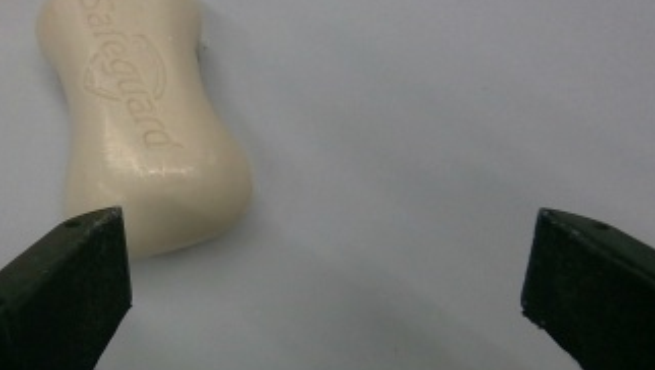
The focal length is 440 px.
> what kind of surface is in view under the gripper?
It's a plain, pale grey-white surface.
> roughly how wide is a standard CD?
A standard CD is 12 cm across.
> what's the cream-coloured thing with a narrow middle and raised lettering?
a bar of Safeguard soap
> Can you tell how far the spot at pixel (x=76, y=340) is from the camera in millimeters? Just the number.
67
> Which is the far one, the spot at pixel (x=356, y=247) or the spot at pixel (x=125, y=285)?
spot at pixel (x=356, y=247)
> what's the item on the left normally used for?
washing hands and body
> Find the depth of the spot at pixel (x=601, y=137). Measure in millimeters. Just the number.
185
> At what distance from the camera does the soap at pixel (x=139, y=114) appear in millimeters? Just the number.
115
